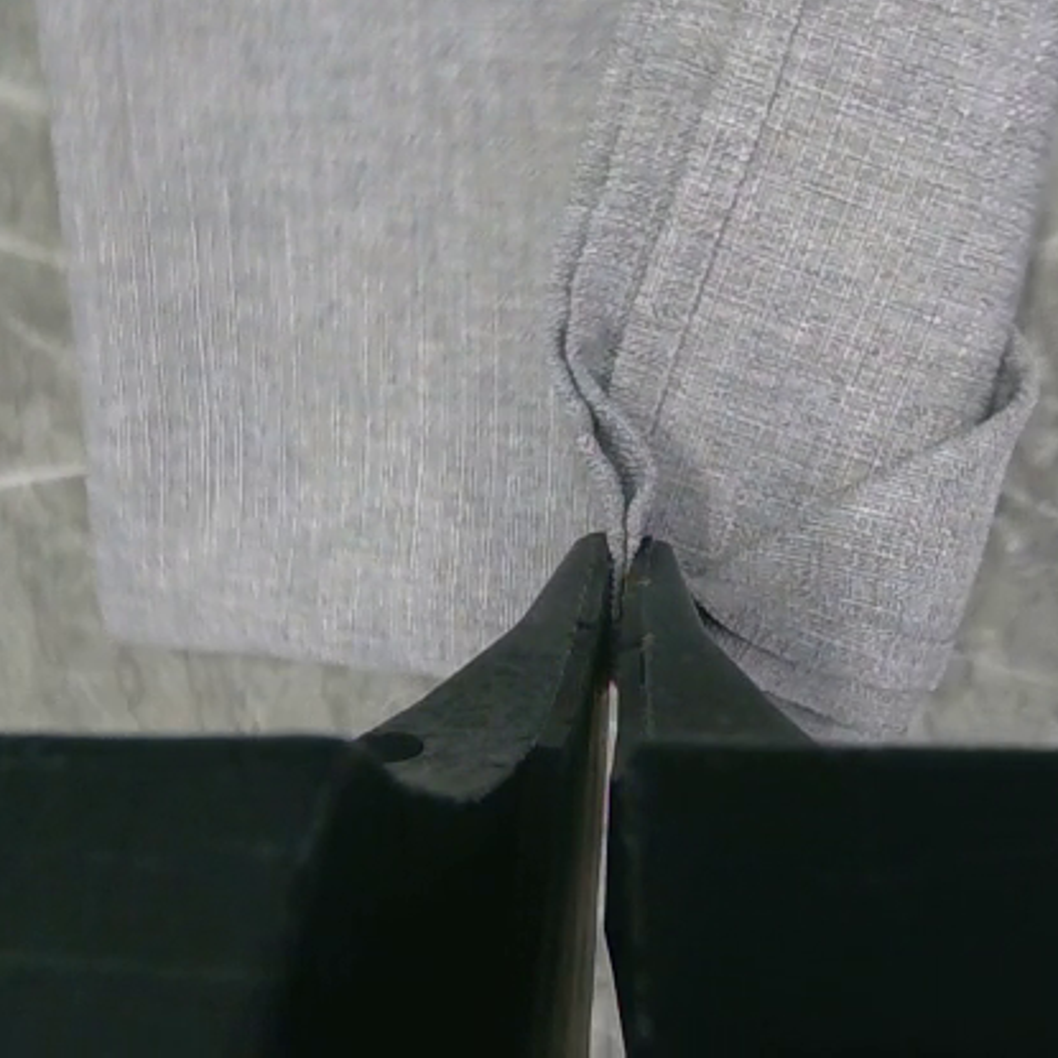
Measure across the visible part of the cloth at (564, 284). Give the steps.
Physical size ~ 18.1 cm
Opposite edges: (72, 284), (1021, 284)
Size in the image = 1021 - 72 = 949 px
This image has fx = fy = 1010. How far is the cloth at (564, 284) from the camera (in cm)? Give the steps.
Distance from the camera = focal length * physical size / size in the image = 1010 * 18.1 / 949 = 19.3 cm
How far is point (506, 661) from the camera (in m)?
0.10
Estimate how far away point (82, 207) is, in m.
0.20
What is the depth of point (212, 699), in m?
0.22
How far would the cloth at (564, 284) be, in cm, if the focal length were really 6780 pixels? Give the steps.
Distance from the camera = focal length * physical size / size in the image = 6780 * 18.1 / 949 = 129.3 cm
